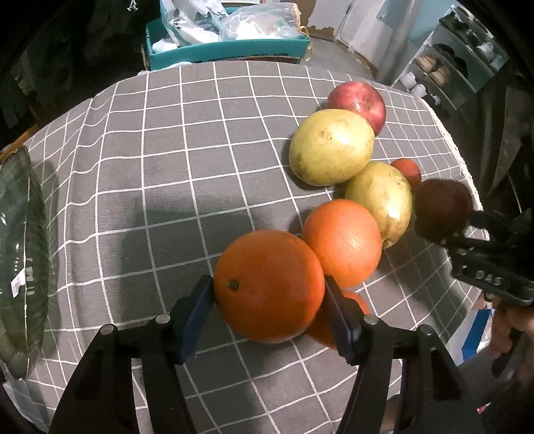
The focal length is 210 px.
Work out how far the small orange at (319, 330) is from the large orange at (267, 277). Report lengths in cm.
5

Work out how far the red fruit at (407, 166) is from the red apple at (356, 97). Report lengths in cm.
9

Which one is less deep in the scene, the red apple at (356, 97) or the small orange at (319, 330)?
small orange

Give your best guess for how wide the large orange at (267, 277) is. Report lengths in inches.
2

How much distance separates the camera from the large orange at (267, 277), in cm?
9

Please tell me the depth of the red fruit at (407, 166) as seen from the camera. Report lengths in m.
0.19

